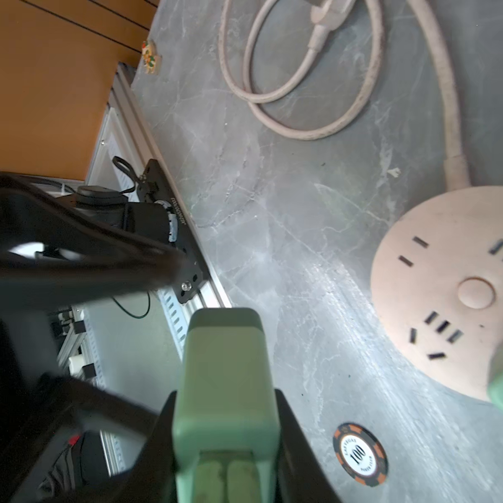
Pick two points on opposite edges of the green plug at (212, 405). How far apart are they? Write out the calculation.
True size ≈ 2.5 cm
Endpoints: (175, 405), (276, 405)
Size in pixels = 276 - 175 = 101 px
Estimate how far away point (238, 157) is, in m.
0.30
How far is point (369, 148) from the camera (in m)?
0.20
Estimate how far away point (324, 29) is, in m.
0.21
